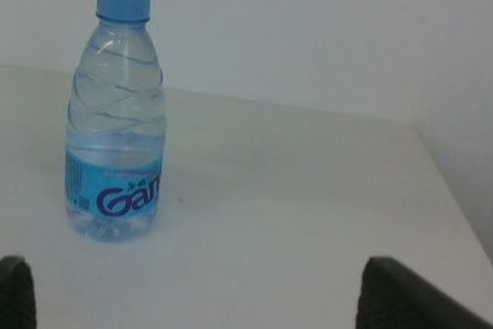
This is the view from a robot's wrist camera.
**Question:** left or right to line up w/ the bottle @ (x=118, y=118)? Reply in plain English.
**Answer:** From what I can see, left.

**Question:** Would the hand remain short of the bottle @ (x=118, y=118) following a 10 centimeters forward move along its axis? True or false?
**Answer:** true

